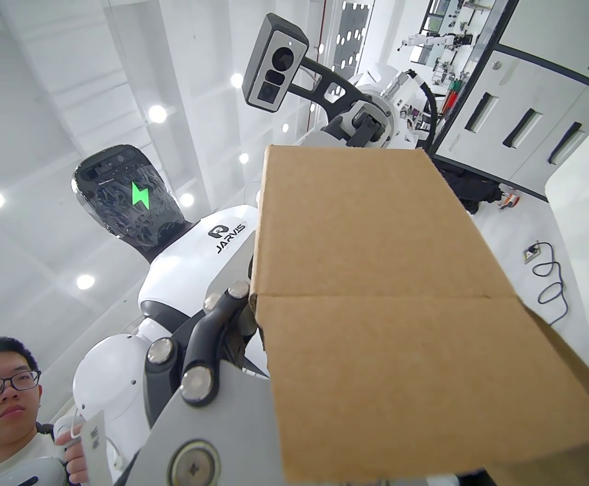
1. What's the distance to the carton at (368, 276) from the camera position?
2.5 in.
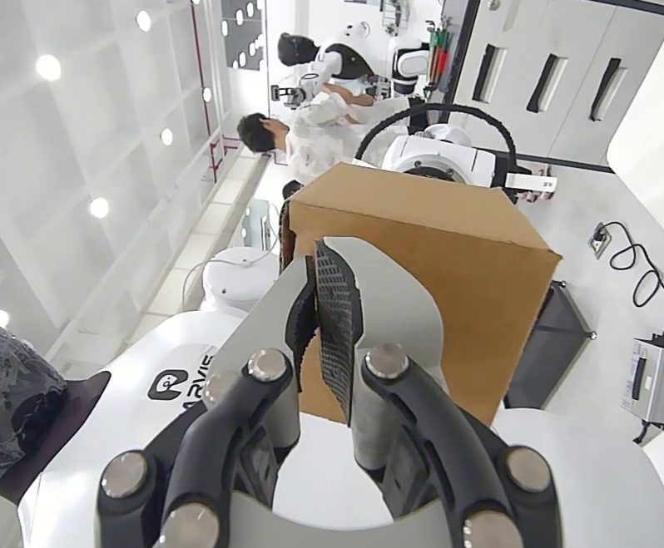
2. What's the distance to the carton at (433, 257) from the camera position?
4.8 in.
